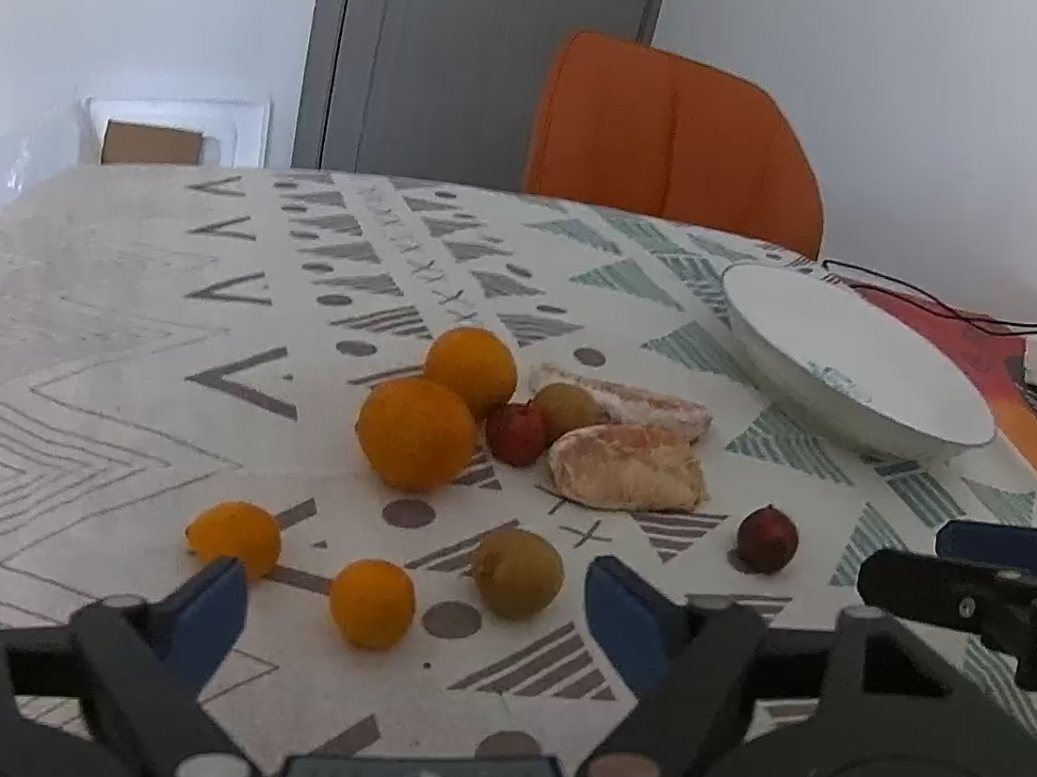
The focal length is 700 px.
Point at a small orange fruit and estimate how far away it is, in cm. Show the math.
Pixel: (372, 604)
Edge pixels: (372, 559), (372, 648)
Span in pixels = 648 − 559 = 89 px
Real span ≈ 2.5 cm
Distance from the camera = focal length × real span / span in pixels = 700 × 2.5 / 89 = 19.7 cm
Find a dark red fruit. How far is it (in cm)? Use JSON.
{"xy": [765, 540], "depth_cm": 23.8}
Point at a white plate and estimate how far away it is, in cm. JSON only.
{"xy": [869, 379], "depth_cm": 40.4}
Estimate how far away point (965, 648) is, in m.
0.22
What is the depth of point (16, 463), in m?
0.21
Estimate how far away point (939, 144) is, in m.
0.85
